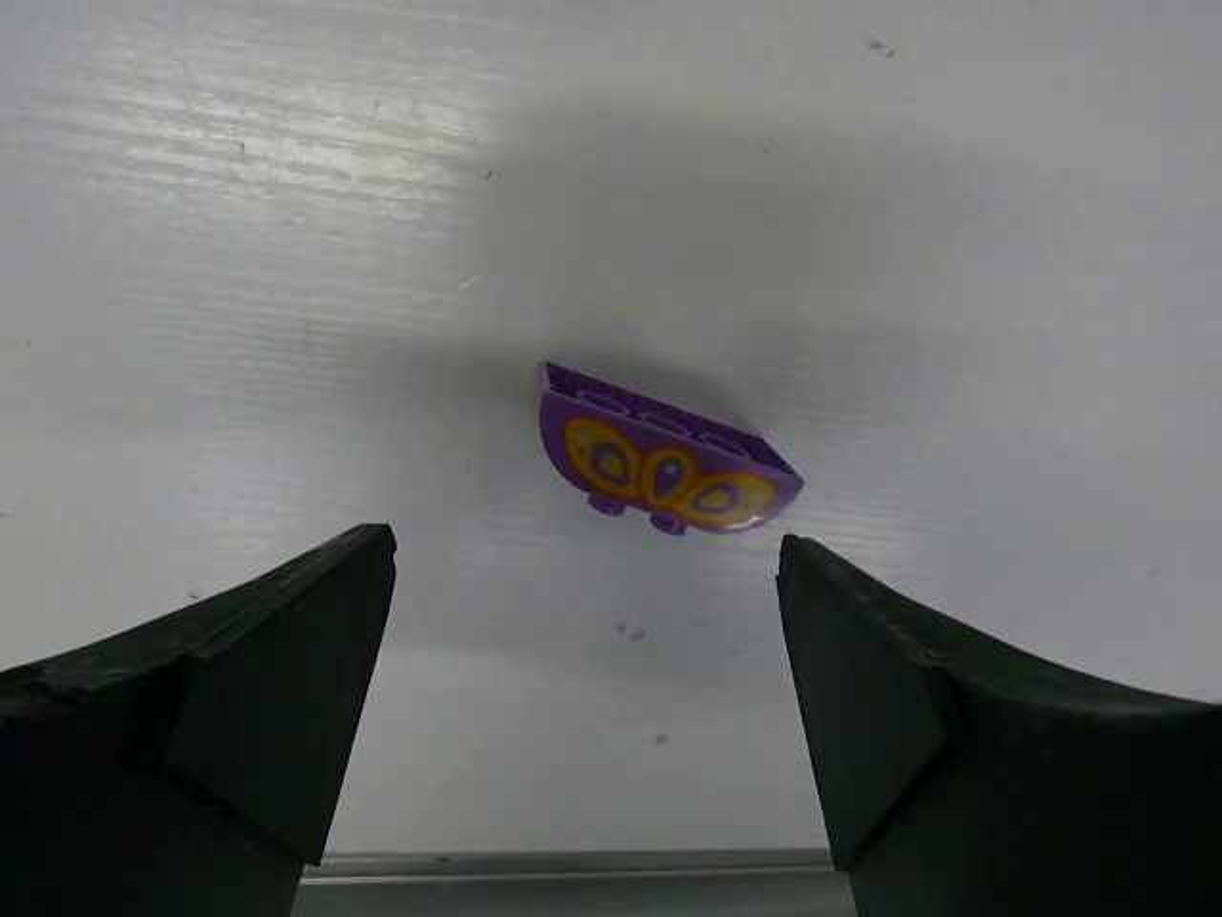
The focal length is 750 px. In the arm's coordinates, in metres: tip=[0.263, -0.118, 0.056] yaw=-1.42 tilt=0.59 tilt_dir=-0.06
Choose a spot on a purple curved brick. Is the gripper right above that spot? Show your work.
Purple curved brick: at (659, 467)
Where the gripper would land: (562, 471)
Offset right in the picture ~ 0.020 m
Offset up in the picture ~ 0.010 m
Picture right, in the arm's axes = (cos(yaw), sin(yaw)) = (cos(-1.42), sin(-1.42)) = (0.150, -0.989)
Picture up, in the arm's axes = (-sin(yaw), cos(yaw)) = (0.989, 0.150)
Move = offset right * picture right + offset up * picture up = 0.020 * (0.150, -0.989) + 0.010 * (0.989, 0.150) = (0.013, -0.018) m
Target = tip + move = (0.263, -0.118) + (0.013, -0.018) = (0.276, -0.136) m
Length of the move = sqrt(0.013**2 + (-0.018)**2) = 0.022 m
Lined up (within 0.02 m)? 0.022 >= 0.02, so no
